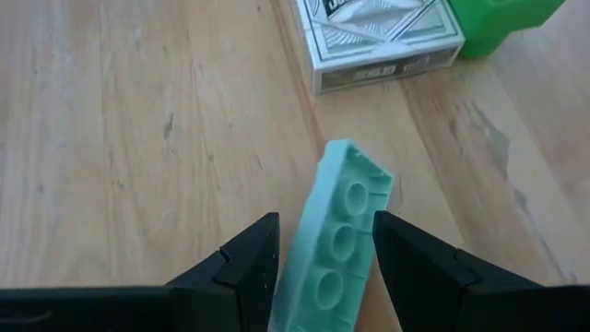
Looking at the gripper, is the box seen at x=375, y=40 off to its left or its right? right
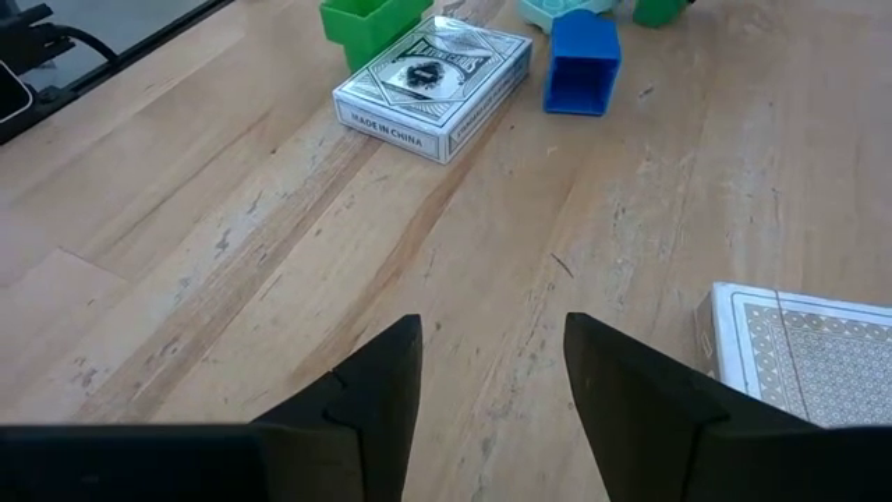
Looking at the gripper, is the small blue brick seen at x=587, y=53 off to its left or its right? right
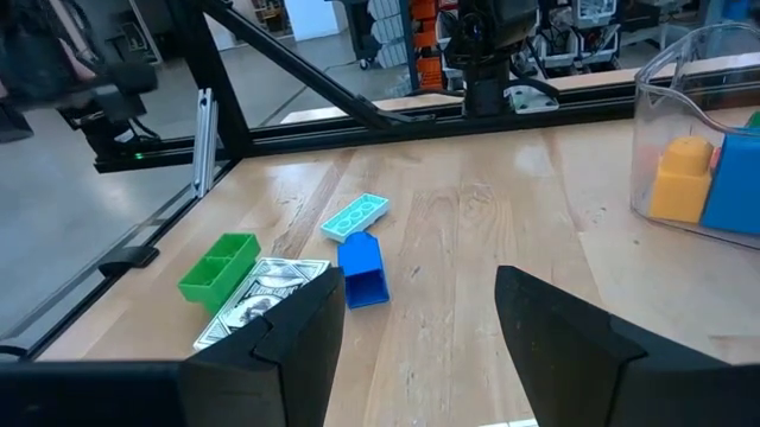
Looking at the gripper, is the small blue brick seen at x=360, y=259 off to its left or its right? left
